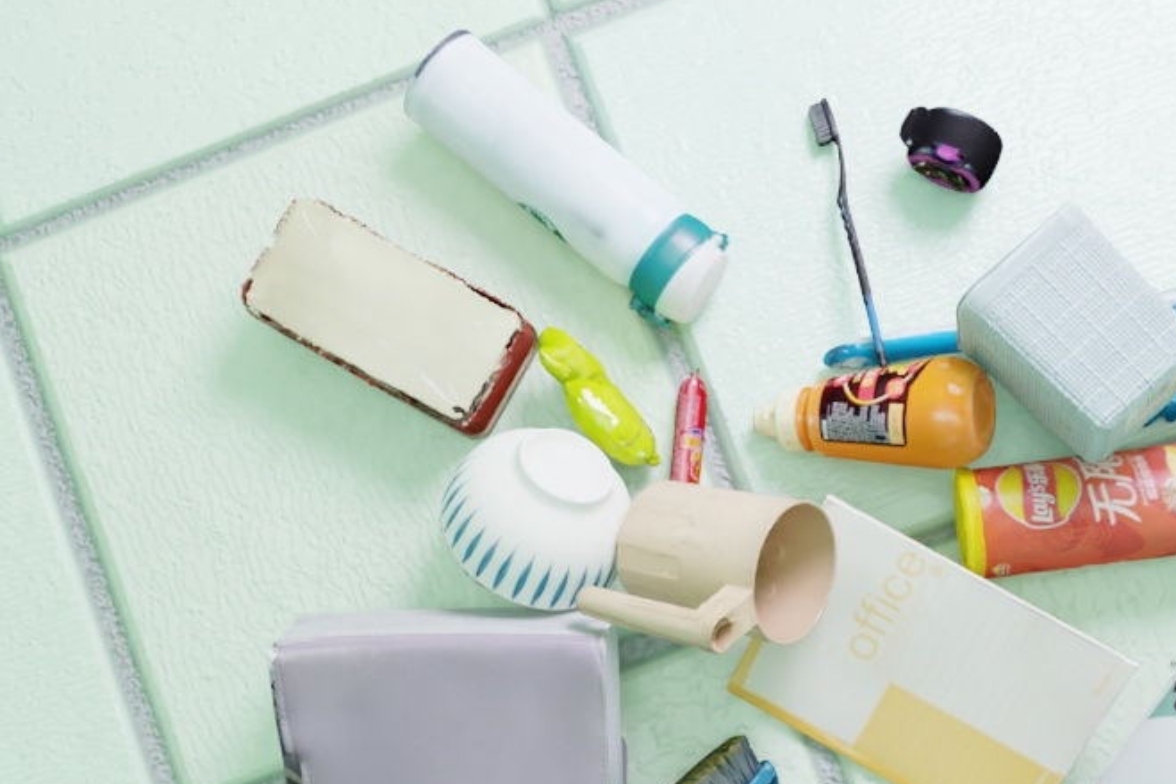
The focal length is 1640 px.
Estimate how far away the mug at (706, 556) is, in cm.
94.5
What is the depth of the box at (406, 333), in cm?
101.7
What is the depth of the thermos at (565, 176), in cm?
102.3
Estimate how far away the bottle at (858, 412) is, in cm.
99.1
